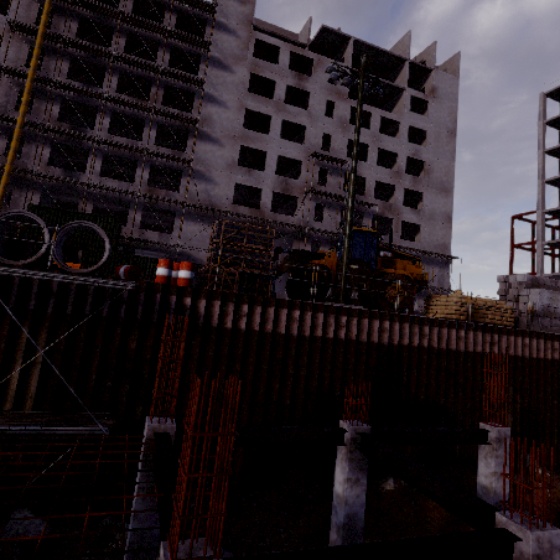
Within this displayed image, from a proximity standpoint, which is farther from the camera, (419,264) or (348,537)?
(419,264)

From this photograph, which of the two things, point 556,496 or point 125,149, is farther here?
point 125,149

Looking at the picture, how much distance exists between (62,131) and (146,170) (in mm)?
7170

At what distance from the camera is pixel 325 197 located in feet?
138

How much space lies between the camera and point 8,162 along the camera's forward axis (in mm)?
30118

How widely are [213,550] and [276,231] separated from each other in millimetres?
36694

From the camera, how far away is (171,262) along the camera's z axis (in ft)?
47.0

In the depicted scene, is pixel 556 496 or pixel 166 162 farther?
pixel 166 162

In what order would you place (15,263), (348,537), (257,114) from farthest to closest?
(257,114)
(15,263)
(348,537)

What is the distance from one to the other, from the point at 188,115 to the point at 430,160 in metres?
29.4

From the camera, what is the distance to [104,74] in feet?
123

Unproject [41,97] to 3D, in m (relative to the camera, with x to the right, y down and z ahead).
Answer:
(-20.32, -15.70, 33.25)

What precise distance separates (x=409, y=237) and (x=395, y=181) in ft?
25.1

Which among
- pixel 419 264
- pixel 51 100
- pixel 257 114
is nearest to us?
pixel 419 264

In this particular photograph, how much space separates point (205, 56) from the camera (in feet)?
125

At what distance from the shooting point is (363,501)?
10.5 metres

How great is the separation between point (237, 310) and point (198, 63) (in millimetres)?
35879

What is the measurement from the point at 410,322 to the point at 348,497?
8289 mm

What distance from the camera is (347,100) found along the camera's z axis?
43664 mm

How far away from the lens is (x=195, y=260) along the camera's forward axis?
37.3 metres

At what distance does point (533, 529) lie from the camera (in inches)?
232

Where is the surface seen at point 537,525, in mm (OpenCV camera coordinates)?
(3738, 3539, 5944)

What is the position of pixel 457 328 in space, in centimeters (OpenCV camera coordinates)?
(792, 211, 1764)
